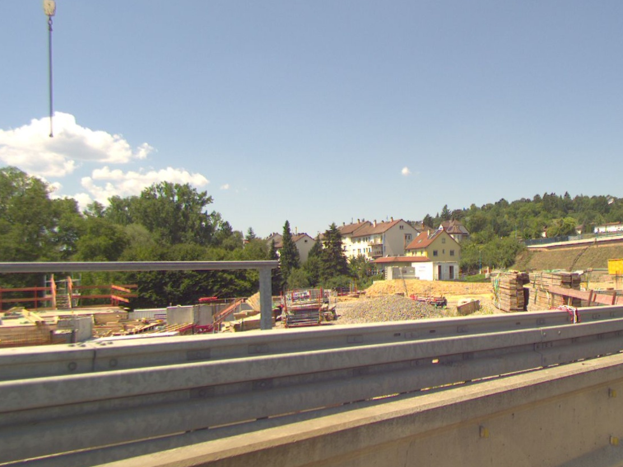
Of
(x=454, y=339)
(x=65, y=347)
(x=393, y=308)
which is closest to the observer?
(x=65, y=347)

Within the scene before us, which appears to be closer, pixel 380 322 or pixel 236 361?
pixel 236 361

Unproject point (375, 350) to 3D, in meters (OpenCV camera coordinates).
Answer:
(2.81, 4.93, 23.96)

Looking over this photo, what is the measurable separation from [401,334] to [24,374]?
1446 cm

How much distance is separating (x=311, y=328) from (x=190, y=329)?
39.5ft

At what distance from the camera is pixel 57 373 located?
17.0 metres

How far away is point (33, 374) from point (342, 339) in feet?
39.6

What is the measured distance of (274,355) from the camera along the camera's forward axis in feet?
78.2

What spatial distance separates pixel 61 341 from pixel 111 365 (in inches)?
67.7

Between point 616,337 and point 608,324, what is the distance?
24cm

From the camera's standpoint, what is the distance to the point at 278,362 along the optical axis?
77.0 ft

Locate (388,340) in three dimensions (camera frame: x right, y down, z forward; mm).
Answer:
(3450, 4597, 24363)

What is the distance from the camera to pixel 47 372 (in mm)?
16962

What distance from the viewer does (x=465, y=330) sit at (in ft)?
76.4

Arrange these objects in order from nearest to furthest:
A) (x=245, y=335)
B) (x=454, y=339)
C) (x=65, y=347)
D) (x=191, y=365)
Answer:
(x=65, y=347), (x=454, y=339), (x=191, y=365), (x=245, y=335)

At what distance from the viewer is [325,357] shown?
2374 centimetres

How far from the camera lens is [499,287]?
25041 mm

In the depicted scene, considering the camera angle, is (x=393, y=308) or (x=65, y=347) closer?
(x=65, y=347)

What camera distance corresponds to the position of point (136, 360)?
18545 millimetres

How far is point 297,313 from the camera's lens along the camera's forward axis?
2560 centimetres

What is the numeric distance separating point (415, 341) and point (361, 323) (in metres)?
2.73

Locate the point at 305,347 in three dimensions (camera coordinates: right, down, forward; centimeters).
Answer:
(-24, 479, 2422)
